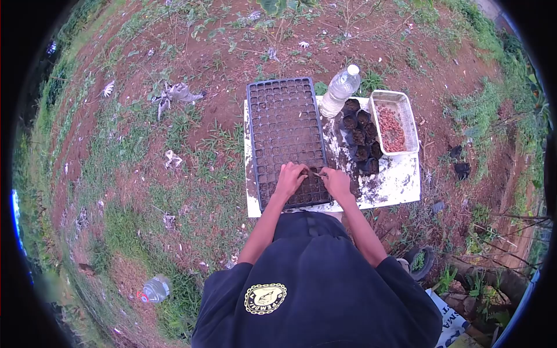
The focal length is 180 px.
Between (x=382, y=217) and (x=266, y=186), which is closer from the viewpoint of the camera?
(x=266, y=186)

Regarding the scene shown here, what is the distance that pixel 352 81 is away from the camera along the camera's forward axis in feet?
1.48

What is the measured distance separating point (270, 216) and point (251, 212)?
0.22m

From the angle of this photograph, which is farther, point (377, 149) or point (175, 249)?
point (175, 249)

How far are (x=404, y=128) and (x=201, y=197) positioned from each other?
5.055 ft

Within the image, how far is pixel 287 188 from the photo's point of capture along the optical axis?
0.56 m

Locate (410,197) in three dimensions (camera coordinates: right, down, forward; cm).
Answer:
(60.9, 11.1, 70.6)

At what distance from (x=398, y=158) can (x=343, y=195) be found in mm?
437

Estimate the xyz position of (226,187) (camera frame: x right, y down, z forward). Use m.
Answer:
(-0.487, 0.104, 1.422)

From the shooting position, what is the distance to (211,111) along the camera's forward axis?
4.672ft

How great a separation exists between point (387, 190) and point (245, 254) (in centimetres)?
64.9

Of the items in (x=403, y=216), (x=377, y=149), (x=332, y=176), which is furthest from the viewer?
(x=403, y=216)

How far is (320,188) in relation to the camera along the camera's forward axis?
66.1cm

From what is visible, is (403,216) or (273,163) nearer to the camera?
(273,163)

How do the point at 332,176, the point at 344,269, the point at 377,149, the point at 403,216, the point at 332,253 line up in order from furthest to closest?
the point at 403,216, the point at 377,149, the point at 332,176, the point at 332,253, the point at 344,269

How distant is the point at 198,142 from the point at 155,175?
672 mm

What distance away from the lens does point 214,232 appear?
1428 mm

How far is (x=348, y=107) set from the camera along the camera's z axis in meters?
0.67

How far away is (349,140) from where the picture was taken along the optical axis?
2.214 ft

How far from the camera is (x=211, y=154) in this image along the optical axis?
143.2 cm

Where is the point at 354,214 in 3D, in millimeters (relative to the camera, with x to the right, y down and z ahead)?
(197, 111, 469)

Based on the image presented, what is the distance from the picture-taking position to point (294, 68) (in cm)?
139.6

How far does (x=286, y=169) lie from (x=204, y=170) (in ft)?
3.61
